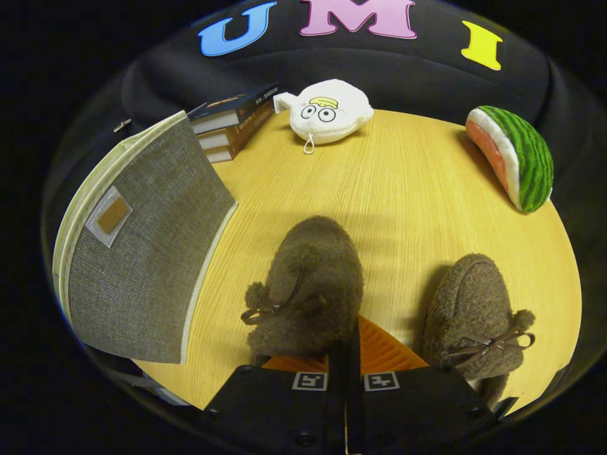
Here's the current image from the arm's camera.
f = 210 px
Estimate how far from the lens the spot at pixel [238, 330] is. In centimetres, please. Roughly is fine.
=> 19 centimetres
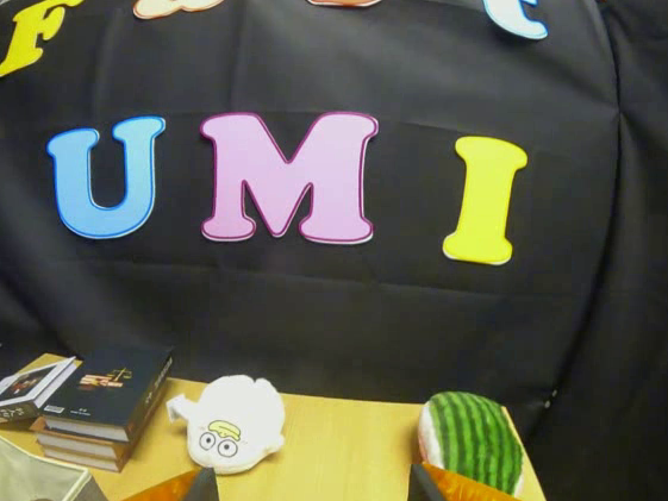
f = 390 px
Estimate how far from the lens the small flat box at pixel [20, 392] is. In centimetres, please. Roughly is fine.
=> 50 centimetres
